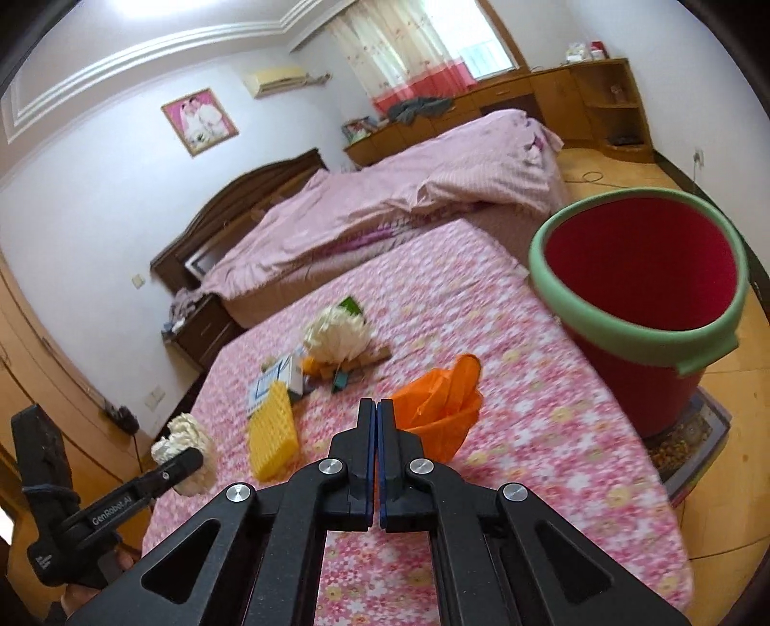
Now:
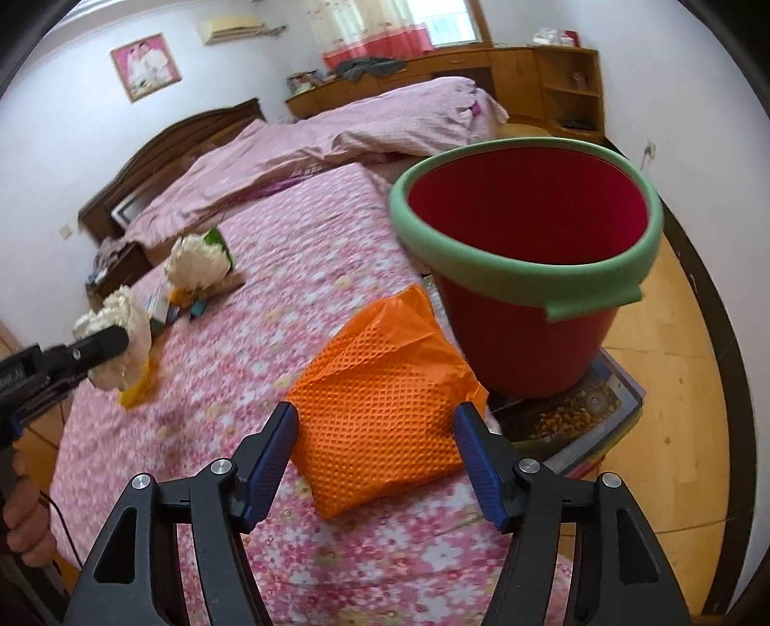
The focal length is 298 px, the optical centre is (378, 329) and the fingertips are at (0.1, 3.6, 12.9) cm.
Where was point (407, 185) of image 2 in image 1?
[541, 252]
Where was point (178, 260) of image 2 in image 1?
[324, 334]
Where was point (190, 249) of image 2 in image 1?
[337, 323]
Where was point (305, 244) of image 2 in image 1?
[452, 314]
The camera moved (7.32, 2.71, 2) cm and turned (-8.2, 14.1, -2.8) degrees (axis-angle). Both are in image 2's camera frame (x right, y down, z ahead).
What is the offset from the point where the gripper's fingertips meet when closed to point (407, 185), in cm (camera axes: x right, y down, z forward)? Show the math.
Match in image 1: (541, 252)
Lens distortion: too large to triangulate
Depth by eye ≈ 25.1 cm
Right of the camera ≈ 2.7 cm
Down from the camera ≈ -13.3 cm
From the fingertips = (right, down, depth) − fingertips = (2.7, -13.3, 25.1) − (0.1, 3.6, 12.9) = (2.6, -16.9, 12.2) cm
Is that point where the fingertips would close? no
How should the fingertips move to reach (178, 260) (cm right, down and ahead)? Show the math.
Match in image 1: (324, 334)
Lens distortion: too large to triangulate
Depth by eye ≈ 22.4 cm
Right of the camera ≈ -18.5 cm
Down from the camera ≈ -6.4 cm
From the fingertips = (right, down, depth) − fingertips = (-18.5, -6.4, 22.4) − (0.1, 3.6, 12.9) = (-18.6, -10.0, 9.5) cm
Is that point where the fingertips would close? no
